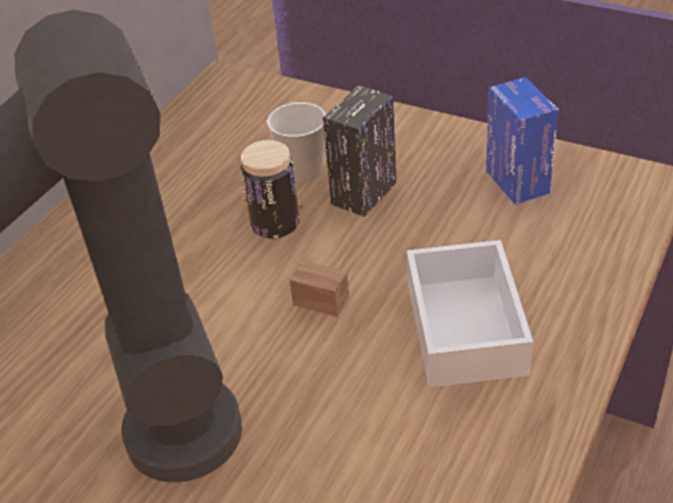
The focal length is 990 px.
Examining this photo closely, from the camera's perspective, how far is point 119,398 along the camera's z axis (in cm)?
127.3

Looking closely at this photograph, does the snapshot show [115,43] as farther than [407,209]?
No

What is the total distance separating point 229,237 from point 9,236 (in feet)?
1.080

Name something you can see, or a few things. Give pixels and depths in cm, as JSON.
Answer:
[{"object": "cup", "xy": [300, 145], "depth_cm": 151.4}, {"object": "box", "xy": [360, 149], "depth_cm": 141.7}, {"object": "jar", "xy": [269, 189], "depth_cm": 141.0}]

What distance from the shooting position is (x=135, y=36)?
64.47 inches

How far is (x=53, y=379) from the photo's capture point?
1305mm

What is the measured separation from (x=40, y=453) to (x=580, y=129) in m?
1.164

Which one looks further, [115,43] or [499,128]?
[499,128]

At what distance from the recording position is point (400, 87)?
79.69 inches

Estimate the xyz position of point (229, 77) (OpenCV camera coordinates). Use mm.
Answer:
(-195, -319, 1820)

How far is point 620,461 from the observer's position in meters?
2.261

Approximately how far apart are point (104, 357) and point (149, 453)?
0.690 ft

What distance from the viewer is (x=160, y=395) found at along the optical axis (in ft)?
3.535

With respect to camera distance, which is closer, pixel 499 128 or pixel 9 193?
pixel 9 193

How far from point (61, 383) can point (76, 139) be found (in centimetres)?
54.4

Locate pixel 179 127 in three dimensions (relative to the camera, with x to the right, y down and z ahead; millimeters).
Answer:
(-271, -215, 1713)

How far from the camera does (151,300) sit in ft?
3.315

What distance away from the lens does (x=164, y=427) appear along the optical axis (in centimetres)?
114.7
